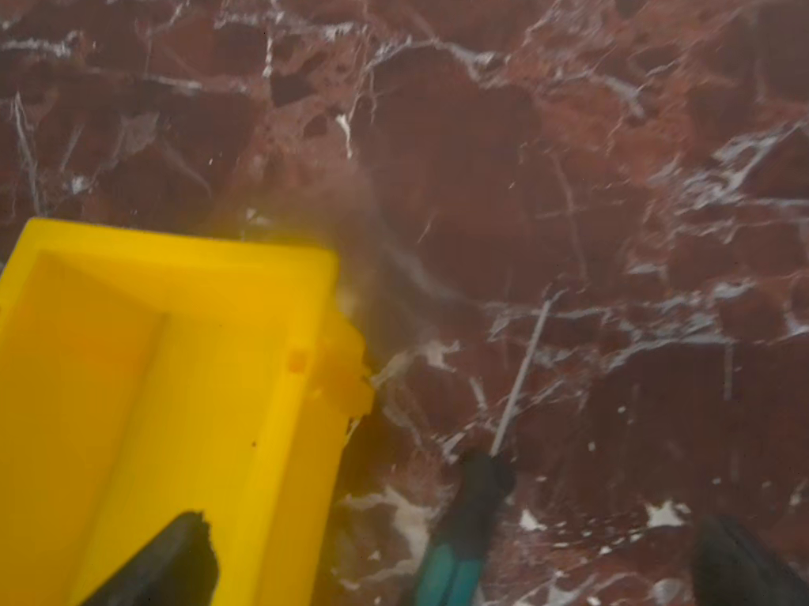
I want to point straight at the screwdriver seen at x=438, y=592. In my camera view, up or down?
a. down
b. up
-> a. down
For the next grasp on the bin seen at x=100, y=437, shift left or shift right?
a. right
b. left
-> b. left
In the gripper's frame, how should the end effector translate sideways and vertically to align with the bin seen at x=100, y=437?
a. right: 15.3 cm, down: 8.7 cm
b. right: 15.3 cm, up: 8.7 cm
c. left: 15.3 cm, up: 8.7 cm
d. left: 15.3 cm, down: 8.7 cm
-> d. left: 15.3 cm, down: 8.7 cm
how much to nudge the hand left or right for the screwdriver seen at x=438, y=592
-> Left: 0.6 cm.
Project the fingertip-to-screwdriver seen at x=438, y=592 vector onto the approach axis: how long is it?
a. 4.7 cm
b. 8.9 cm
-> a. 4.7 cm
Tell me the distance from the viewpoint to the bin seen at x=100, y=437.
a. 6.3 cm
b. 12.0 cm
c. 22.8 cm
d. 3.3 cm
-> c. 22.8 cm
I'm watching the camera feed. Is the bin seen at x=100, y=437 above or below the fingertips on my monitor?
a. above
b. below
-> a. above
